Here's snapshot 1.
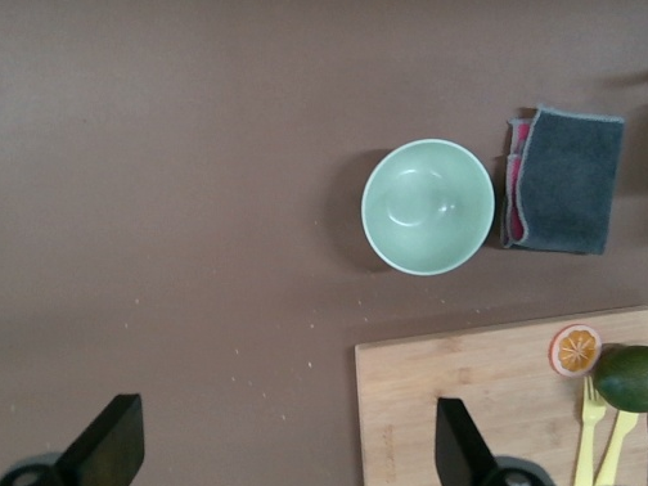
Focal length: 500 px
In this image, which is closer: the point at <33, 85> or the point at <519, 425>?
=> point at <33, 85>
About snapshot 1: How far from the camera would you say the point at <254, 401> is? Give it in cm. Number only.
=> 51
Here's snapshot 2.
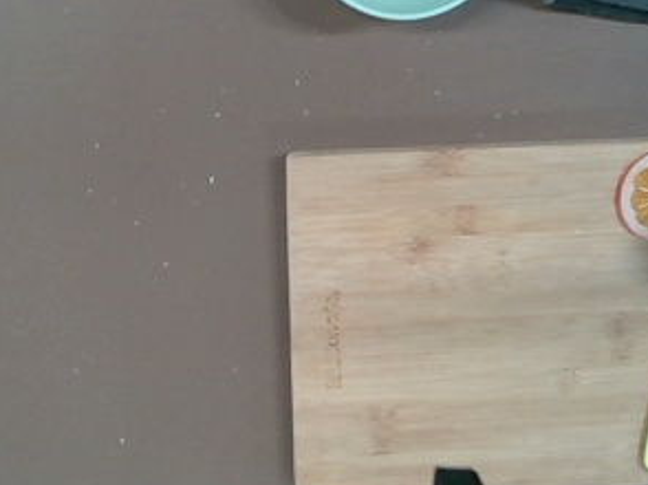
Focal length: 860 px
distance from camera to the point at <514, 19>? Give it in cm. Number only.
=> 52
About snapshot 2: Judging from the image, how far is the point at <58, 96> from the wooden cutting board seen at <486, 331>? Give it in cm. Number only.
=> 31
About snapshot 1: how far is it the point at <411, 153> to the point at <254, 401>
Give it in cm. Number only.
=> 29
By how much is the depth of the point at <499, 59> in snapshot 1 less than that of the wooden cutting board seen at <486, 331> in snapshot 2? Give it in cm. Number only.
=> 10
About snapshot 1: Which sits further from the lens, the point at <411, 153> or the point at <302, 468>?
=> point at <302, 468>
